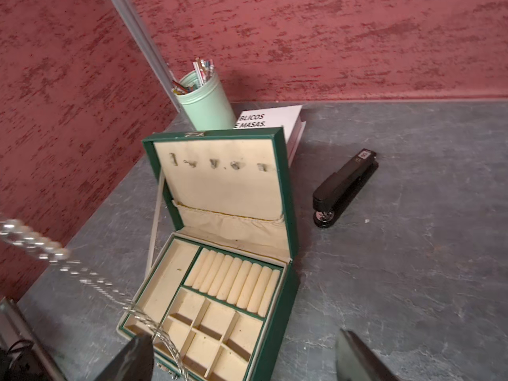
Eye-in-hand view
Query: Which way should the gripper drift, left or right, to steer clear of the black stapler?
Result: left
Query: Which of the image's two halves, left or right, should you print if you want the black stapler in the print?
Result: right
